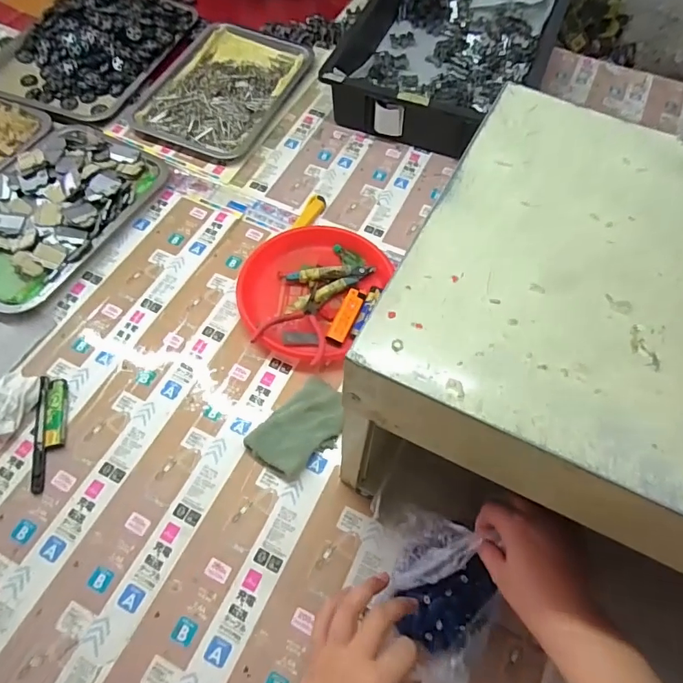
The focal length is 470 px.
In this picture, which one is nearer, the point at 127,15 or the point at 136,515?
the point at 136,515

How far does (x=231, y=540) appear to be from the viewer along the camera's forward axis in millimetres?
472

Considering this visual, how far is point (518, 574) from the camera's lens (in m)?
0.335

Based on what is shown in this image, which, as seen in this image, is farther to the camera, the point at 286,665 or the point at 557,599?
the point at 286,665

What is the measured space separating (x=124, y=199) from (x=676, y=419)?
67.5 centimetres

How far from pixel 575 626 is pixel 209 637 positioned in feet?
1.022

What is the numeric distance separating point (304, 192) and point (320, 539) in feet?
1.579

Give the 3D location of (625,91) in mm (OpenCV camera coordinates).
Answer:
(494, -436, 823)

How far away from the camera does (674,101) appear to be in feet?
2.657

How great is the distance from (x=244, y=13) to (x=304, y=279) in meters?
0.855

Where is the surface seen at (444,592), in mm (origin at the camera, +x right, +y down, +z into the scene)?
(95, 230, 433)

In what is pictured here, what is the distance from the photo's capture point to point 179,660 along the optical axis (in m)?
0.420

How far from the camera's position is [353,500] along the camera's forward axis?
494 millimetres

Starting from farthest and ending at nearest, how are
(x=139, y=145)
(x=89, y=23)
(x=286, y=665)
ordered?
1. (x=89, y=23)
2. (x=139, y=145)
3. (x=286, y=665)

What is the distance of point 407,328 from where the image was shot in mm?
273

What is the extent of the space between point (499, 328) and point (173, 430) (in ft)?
1.287

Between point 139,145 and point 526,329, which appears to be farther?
point 139,145

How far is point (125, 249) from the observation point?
65.2cm

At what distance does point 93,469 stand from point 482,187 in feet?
1.540

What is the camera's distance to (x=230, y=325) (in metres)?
0.592

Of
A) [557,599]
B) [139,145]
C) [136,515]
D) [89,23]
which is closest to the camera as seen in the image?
[557,599]

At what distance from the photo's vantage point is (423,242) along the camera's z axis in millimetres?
302

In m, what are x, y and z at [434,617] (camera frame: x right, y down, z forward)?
(0.083, 0.246, 0.420)
